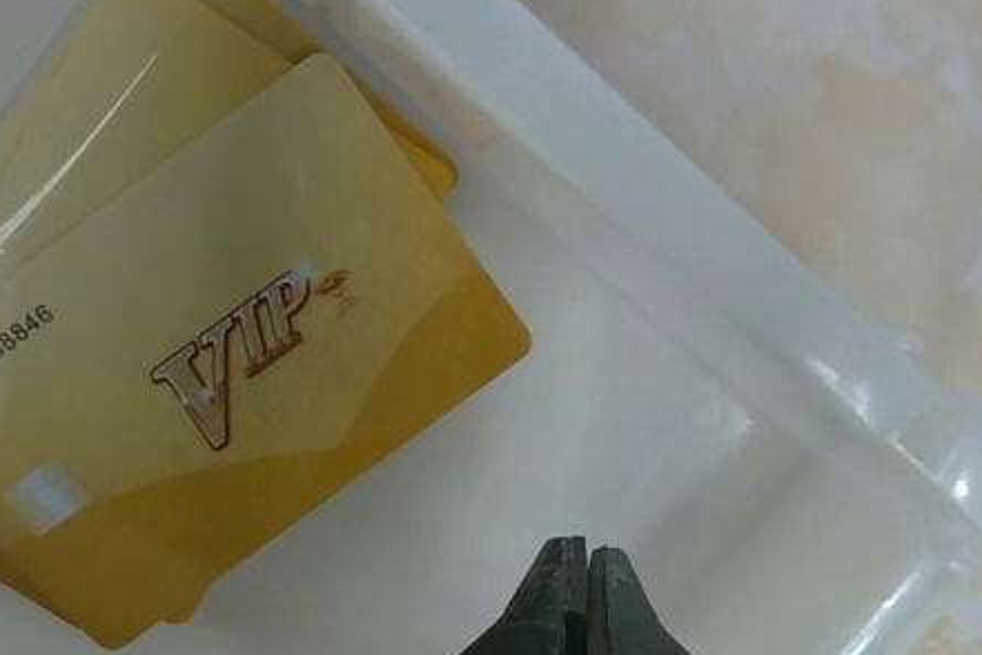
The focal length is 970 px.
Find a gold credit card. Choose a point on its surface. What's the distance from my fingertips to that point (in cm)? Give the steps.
Where the fingertips would meet: at (583, 573), depth ≈ 14.9 cm
Gold credit card: at (263, 319), depth ≈ 14.6 cm
Ahead = object depth - fingertip depth = 14.6 - 14.9 = -0.3 cm
Right of the fingertips ≈ -4.9 cm
Down from the fingertips ≈ -3.9 cm
Total distance = √(ahead² + right² + down²) = √((-0.3)² + (-4.9)² + (-3.9)²) = 6.3 cm
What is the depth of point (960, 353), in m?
0.200
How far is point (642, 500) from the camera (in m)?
0.193
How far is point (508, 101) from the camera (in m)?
0.097
